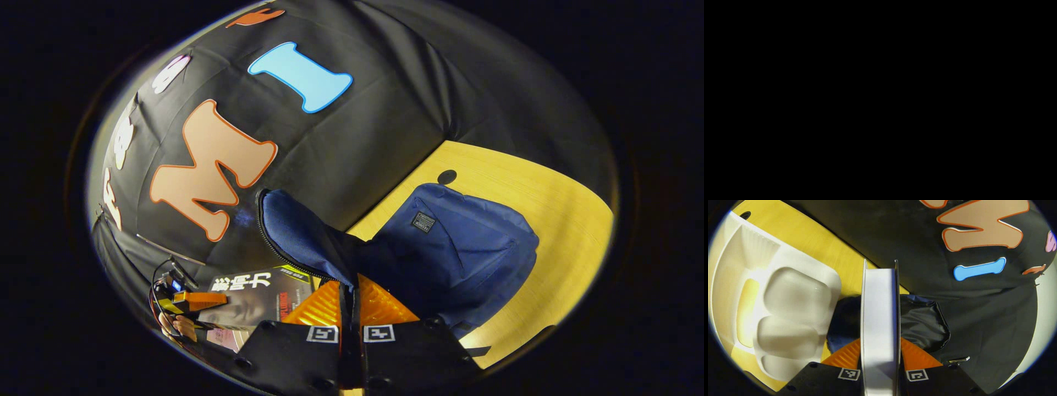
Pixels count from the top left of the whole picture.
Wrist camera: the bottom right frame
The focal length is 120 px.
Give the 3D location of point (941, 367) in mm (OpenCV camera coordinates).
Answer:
(42, 58, 67)

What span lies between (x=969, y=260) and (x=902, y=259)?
0.27 metres

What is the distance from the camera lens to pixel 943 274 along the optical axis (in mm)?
511

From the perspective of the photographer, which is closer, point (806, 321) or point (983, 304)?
point (806, 321)

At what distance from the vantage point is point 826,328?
0.575ft

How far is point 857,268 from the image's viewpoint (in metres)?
0.48

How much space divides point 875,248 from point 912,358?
1.351 feet

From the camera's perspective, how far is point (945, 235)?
26.0 cm

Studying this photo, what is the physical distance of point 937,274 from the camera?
0.52 meters

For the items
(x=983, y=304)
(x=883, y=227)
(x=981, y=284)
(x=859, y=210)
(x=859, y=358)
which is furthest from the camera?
(x=983, y=304)

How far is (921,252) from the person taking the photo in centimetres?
37.7

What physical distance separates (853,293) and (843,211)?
32.8 cm

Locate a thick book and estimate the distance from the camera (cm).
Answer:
[880, 308], 11.1 cm

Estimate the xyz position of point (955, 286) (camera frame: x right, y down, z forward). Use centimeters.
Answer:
(44.5, -6.9, 63.9)

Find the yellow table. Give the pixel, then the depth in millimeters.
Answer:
[811, 240], 297 millimeters

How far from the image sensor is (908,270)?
0.53 metres

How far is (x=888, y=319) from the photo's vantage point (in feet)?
0.36

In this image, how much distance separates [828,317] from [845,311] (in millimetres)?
144

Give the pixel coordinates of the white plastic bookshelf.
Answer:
(766, 300)

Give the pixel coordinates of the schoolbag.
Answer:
(925, 324)

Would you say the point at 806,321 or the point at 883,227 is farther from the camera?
the point at 883,227
